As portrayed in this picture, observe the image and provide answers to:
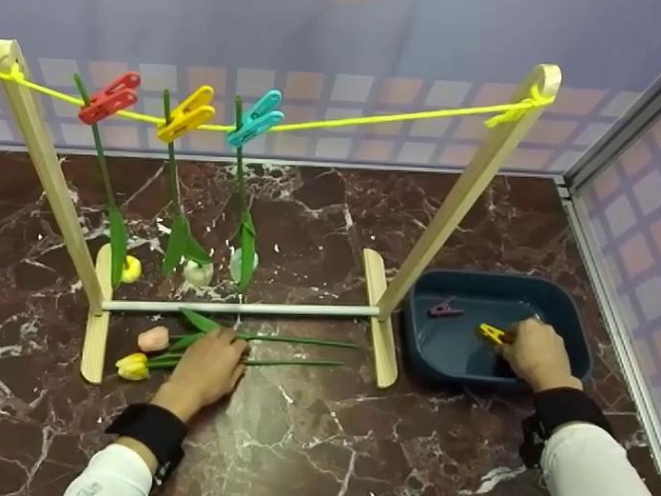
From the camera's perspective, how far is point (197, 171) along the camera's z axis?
872mm

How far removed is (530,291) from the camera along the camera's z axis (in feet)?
2.88

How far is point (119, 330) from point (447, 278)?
0.52 meters

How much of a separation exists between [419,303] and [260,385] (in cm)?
28.4

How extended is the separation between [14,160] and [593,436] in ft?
3.04

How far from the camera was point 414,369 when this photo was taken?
774mm

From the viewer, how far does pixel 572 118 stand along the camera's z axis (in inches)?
37.44

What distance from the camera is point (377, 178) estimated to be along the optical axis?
0.95 m

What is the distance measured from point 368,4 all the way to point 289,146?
11.36 inches

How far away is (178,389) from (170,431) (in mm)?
55

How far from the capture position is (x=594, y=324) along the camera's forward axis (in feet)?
2.89

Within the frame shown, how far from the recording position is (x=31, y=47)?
69.0cm

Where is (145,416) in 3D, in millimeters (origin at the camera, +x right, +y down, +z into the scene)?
(-202, 187, 520)

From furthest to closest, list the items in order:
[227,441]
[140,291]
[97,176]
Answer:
1. [97,176]
2. [140,291]
3. [227,441]

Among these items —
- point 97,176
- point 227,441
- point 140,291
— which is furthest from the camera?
point 97,176

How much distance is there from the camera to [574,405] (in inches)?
24.20

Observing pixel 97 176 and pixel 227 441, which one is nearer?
pixel 227 441

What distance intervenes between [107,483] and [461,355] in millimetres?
540

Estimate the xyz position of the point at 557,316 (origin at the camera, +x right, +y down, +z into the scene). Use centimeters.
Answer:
(34.8, 10.9, 87.7)

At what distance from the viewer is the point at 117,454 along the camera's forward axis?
462 millimetres

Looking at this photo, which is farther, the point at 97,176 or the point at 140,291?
the point at 97,176

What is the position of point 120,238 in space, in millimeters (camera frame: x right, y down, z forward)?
(-345, -16, 777)
